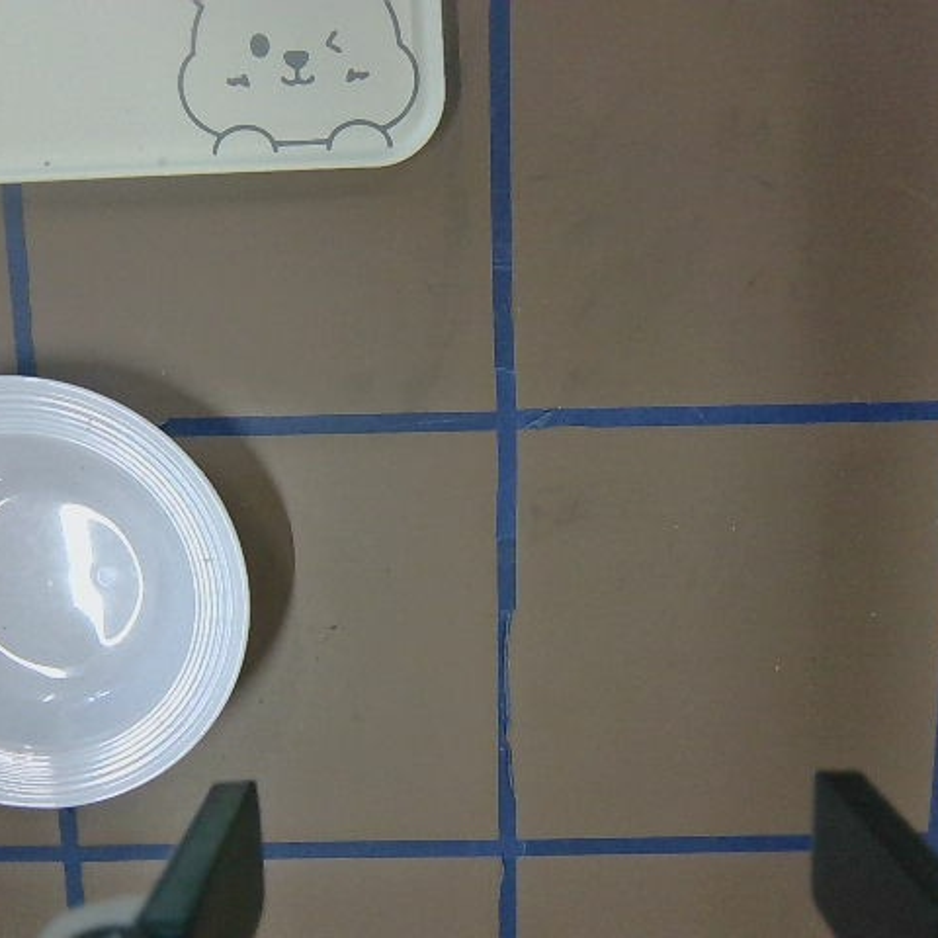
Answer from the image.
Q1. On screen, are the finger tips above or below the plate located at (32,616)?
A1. below

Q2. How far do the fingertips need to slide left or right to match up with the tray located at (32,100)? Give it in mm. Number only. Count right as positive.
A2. -224

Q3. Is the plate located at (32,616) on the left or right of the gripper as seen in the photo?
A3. left

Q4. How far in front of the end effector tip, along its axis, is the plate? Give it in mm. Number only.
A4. 318

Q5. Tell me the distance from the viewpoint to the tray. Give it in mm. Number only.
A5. 445

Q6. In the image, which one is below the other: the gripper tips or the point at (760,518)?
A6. the gripper tips

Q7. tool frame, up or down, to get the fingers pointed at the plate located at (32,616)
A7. down

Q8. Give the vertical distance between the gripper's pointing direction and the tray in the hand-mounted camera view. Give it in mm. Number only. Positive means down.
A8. -206

